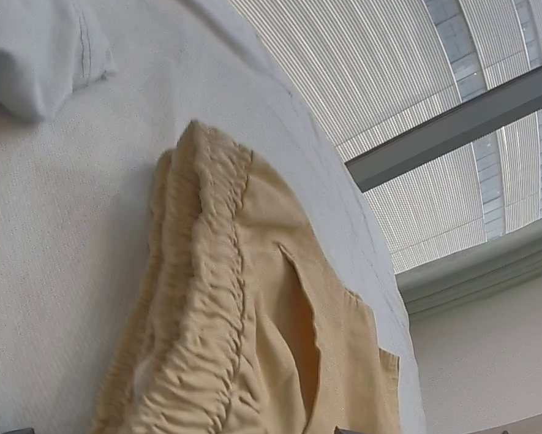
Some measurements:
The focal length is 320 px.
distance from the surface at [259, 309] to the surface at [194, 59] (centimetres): 27.8
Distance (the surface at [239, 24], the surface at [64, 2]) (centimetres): 62.3
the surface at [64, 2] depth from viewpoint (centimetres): 10.8
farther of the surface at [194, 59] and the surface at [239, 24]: surface at [239, 24]
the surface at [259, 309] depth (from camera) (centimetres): 12.6
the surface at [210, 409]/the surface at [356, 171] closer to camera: surface at [210, 409]
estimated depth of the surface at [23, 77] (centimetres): 8.2
